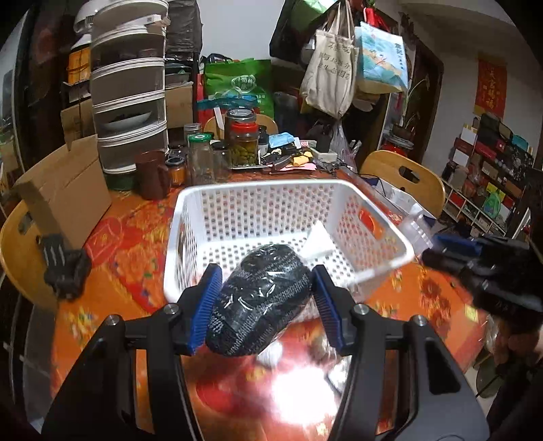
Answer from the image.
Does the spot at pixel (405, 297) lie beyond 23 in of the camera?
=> no
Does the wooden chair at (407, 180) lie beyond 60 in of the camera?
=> no
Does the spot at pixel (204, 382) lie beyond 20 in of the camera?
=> no
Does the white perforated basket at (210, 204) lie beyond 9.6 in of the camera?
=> yes
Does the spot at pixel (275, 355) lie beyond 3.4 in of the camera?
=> yes
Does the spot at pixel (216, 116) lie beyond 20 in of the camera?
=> yes
